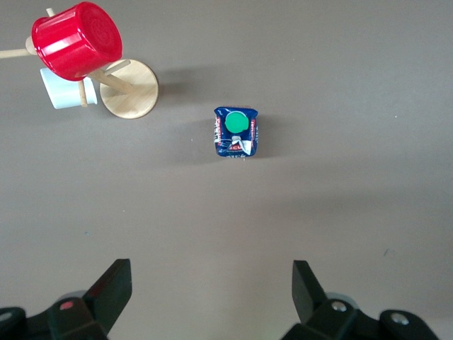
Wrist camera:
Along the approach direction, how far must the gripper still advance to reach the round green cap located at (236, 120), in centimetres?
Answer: 26.2 cm.
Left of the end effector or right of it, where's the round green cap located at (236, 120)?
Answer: Right.
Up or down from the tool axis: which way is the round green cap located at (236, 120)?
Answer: Up.
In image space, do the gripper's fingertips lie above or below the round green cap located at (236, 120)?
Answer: Below.
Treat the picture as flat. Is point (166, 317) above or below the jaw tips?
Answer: Below.
